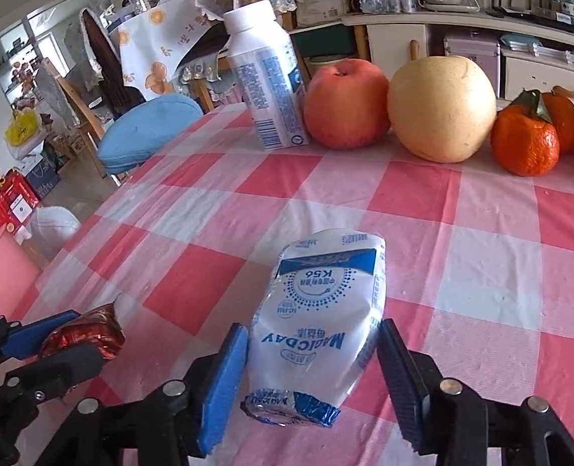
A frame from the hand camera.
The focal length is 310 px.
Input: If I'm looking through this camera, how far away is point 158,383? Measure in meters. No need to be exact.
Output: 0.14m
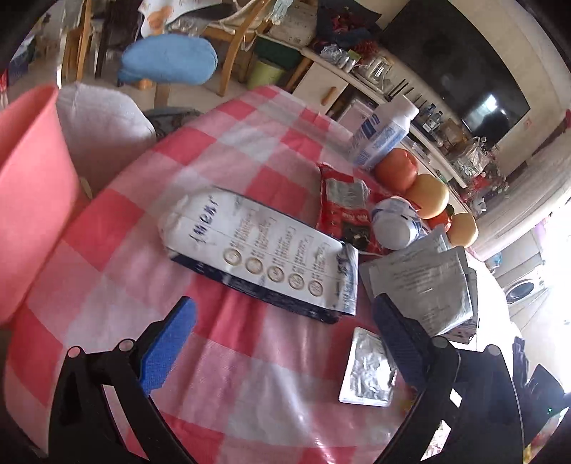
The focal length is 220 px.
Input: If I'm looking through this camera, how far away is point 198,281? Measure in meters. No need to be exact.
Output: 0.13m
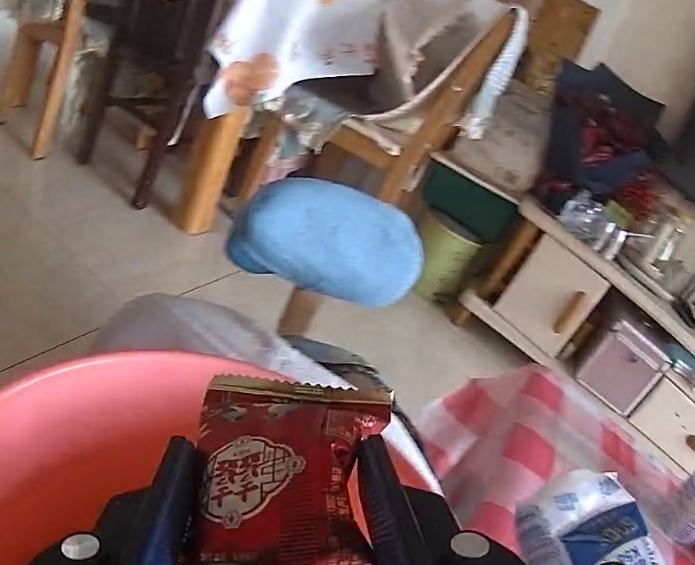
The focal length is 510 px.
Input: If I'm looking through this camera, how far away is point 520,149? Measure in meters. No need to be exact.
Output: 1.47m
